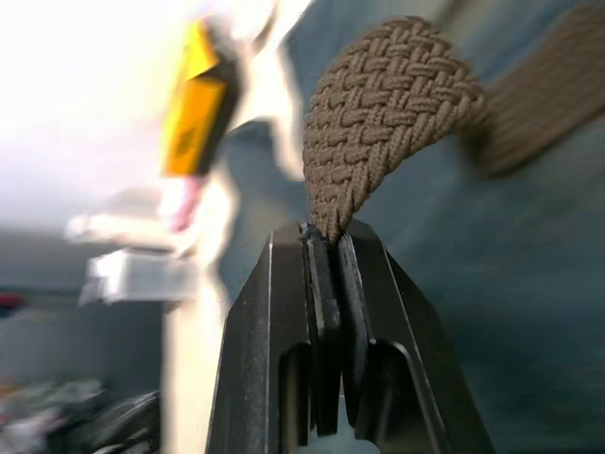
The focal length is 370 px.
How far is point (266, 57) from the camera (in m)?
0.499
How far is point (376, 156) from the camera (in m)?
0.078
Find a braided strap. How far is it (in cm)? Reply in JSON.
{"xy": [400, 92], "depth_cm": 8.2}
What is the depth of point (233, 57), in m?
0.595
